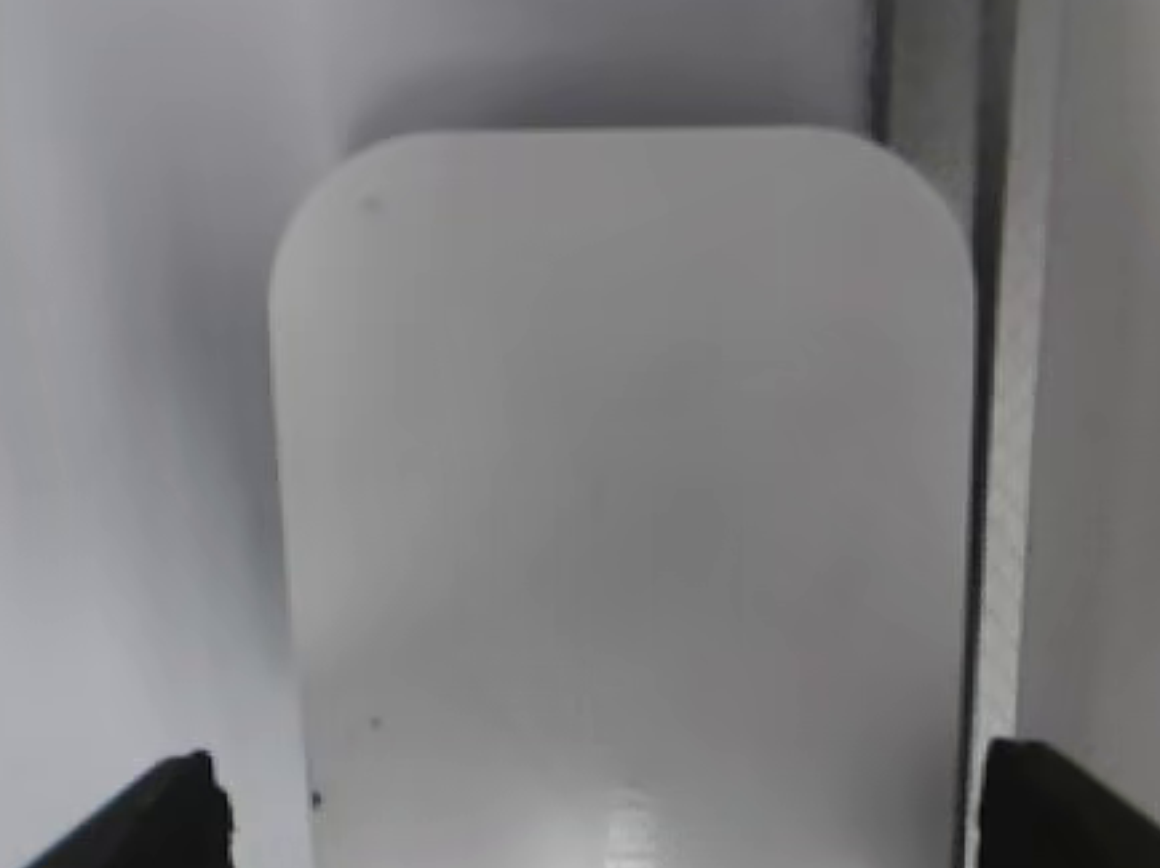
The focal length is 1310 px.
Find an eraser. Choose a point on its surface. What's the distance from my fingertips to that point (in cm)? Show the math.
Where the fingertips would meet: pixel (597, 835), depth ≈ 12.1 cm
Eraser: pixel (629, 663), depth ≈ 12.2 cm
Forward = object depth − fingertip depth = 12.2 − 12.1 = 0.1 cm
Right of the fingertips ≈ 0.3 cm
Down from the fingertips ≈ -1.6 cm
Straight-line distance = √(forward² + right² + down²) = √(0.1² + 0.3² + (-1.6)²) = 1.6 cm
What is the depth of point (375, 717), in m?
0.124
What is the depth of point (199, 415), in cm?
15.6
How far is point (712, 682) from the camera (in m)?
0.122
